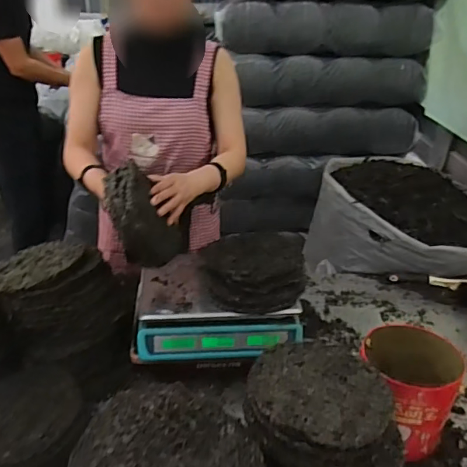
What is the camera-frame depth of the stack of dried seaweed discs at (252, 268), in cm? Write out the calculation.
Edge pixels: (204, 272), (305, 272)
Actual size parallel to the image plane ≈ 21.8 cm
Apparent size = 305 - 204 = 101 px
Focal length ≈ 460 px
Depth = focal length · actual size / apparent size = 460 · 21.8 / 101 = 99.3 cm
